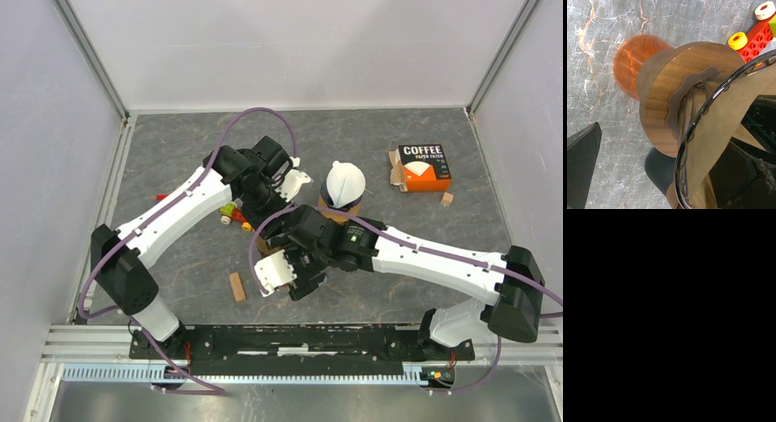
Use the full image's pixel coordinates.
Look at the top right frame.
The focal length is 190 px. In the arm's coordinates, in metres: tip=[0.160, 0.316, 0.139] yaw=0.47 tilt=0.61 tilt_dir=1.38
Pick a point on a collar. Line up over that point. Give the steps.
Collar: at (673, 87)
Spot straight below the gripper: (650, 126)
Error right in the picture: about 0.015 m
Error up in the picture: about 0.033 m
Picture right, in the arm's axes = (cos(yaw), sin(yaw)) = (cos(0.47), sin(0.47)) = (0.892, 0.453)
Picture up, in the arm's axes = (-sin(yaw), cos(yaw)) = (-0.453, 0.892)
Move = error right * picture right + error up * picture up = 0.015 * (0.892, 0.453) + 0.033 * (-0.453, 0.892) = (-0.002, 0.036) m
Goal = tip + move = (0.160, 0.316) + (-0.002, 0.036) = (0.158, 0.352) m
Length of the move = sqrt((-0.002)^2 + 0.036^2) = 0.036 m
Lined up before moving (within 0.02 m)? 0.036 >= 0.02, so no
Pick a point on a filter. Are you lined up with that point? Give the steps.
Filter: at (729, 109)
Spot straight below the gripper: (650, 126)
Error right in the picture: about 0.007 m
Error up in the picture: about 0.042 m
Picture right, in the arm's axes = (cos(yaw), sin(yaw)) = (cos(0.47), sin(0.47)) = (0.892, 0.453)
Picture up, in the arm's axes = (-sin(yaw), cos(yaw)) = (-0.453, 0.892)
Move = error right * picture right + error up * picture up = 0.007 * (0.892, 0.453) + 0.042 * (-0.453, 0.892) = (-0.013, 0.041) m
Goal = tip + move = (0.160, 0.316) + (-0.013, 0.041) = (0.147, 0.357) m
Length of the move = sqrt((-0.013)^2 + 0.041^2) = 0.043 m
Lined up (within 0.02 m)? 0.043 >= 0.02, so no
